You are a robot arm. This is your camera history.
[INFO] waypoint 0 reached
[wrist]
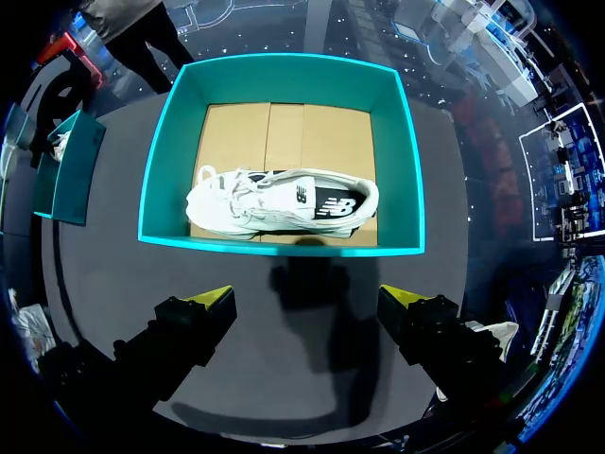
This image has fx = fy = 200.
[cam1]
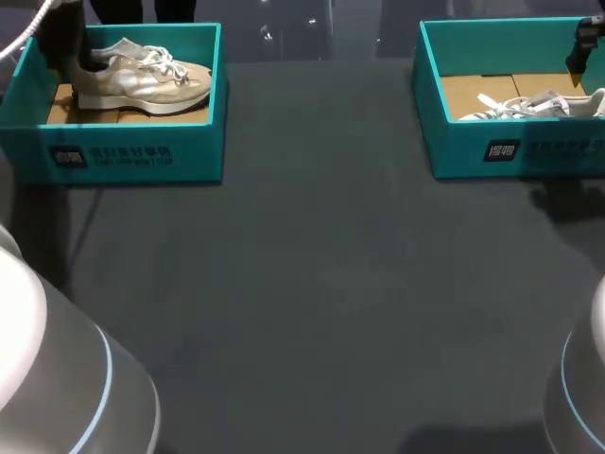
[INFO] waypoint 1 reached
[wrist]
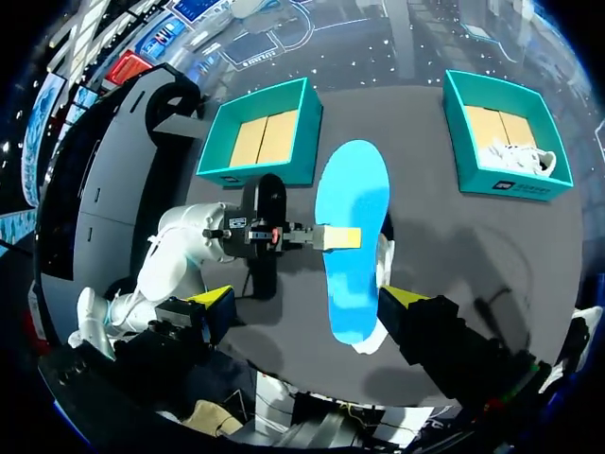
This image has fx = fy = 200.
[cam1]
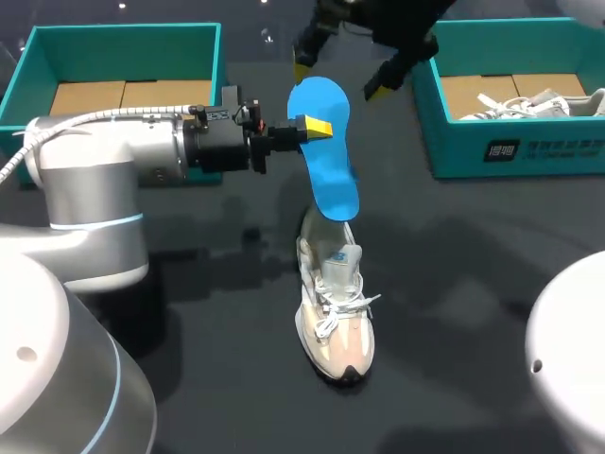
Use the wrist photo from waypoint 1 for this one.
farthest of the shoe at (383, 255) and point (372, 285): the shoe at (383, 255)
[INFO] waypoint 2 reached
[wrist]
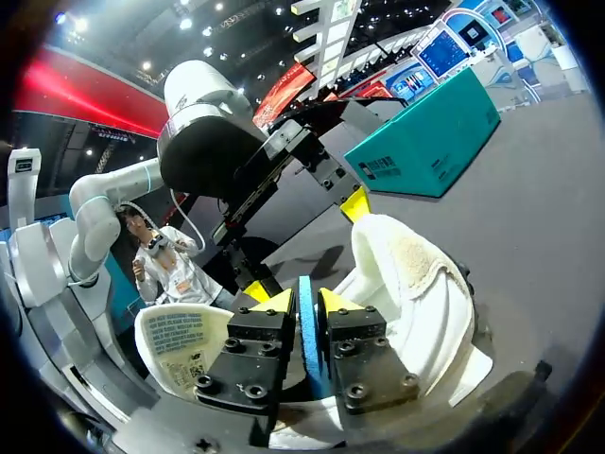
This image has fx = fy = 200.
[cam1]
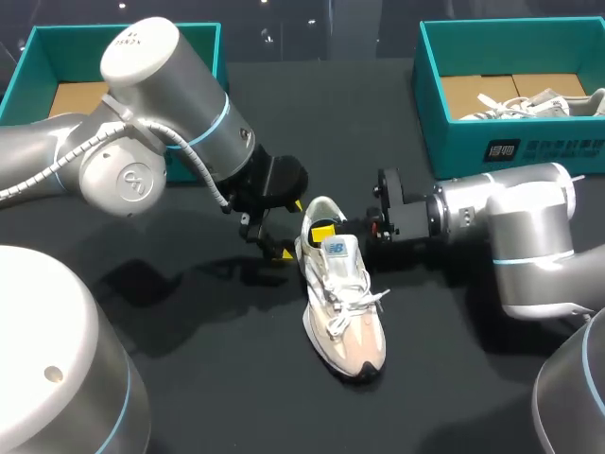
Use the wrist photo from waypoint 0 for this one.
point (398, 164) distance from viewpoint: 11.0 inches
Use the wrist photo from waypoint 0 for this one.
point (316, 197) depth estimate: 12.0 inches
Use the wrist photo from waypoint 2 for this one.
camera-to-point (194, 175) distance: 5.1 inches
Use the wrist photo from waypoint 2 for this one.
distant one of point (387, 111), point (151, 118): point (151, 118)
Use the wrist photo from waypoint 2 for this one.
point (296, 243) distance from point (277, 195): 72.7 inches
